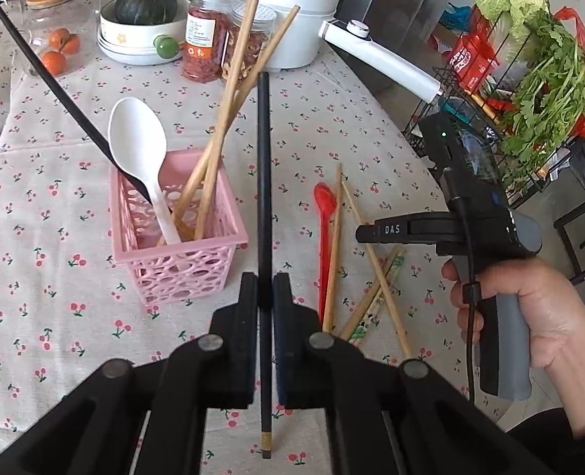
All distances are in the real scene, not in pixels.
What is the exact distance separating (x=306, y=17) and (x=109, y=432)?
47.3 centimetres

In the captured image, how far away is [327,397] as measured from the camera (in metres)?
0.070

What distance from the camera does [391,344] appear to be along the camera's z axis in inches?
10.73

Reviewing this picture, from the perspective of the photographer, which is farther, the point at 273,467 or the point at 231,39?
the point at 231,39

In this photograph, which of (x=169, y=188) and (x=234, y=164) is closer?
(x=169, y=188)

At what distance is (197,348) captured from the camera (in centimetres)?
7.6

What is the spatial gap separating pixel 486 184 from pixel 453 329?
0.184 metres

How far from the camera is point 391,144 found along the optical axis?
17.08 inches

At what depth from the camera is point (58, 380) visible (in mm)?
168

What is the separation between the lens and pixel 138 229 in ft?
0.781

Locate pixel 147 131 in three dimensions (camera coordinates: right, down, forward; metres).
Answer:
(-0.087, -0.063, 0.161)

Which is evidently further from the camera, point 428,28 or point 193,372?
point 428,28

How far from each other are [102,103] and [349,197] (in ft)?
1.089

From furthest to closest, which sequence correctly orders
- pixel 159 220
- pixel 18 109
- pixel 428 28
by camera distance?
pixel 428 28 > pixel 18 109 > pixel 159 220

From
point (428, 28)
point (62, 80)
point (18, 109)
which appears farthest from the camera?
point (428, 28)

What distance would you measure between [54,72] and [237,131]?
11.78 inches

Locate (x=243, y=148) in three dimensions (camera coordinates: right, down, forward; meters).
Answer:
(-0.056, -0.103, 0.343)

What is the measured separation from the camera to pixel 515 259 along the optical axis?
0.157 meters

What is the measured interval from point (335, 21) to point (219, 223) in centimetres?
39.3

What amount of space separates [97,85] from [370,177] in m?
0.392

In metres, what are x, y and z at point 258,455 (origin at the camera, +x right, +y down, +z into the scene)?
(-0.021, 0.172, 0.193)

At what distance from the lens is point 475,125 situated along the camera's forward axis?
45.4 centimetres

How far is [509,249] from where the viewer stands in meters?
0.150
